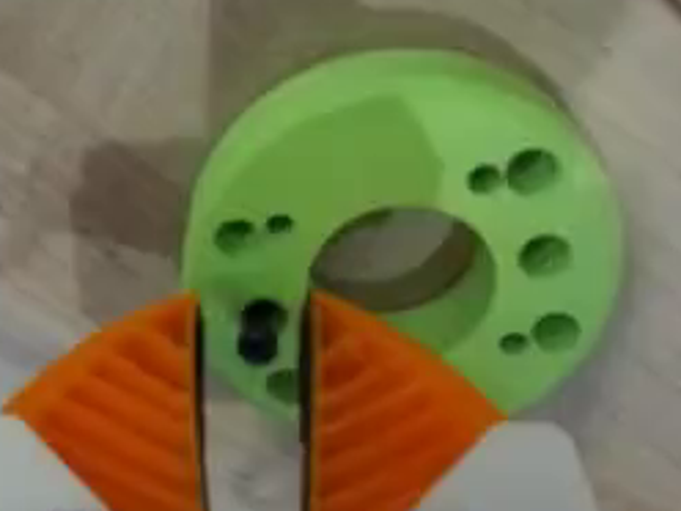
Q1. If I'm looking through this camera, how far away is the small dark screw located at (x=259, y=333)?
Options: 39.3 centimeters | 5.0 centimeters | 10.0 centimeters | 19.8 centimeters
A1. 19.8 centimeters

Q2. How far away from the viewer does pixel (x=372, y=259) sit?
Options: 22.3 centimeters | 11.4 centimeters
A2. 22.3 centimeters

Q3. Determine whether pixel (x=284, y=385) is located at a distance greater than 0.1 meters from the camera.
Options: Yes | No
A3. Yes

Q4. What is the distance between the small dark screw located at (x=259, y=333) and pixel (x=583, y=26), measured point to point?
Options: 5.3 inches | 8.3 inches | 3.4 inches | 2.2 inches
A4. 3.4 inches

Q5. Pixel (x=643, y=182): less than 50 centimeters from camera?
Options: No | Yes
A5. Yes

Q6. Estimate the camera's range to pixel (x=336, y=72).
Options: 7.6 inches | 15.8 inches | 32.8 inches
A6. 7.6 inches

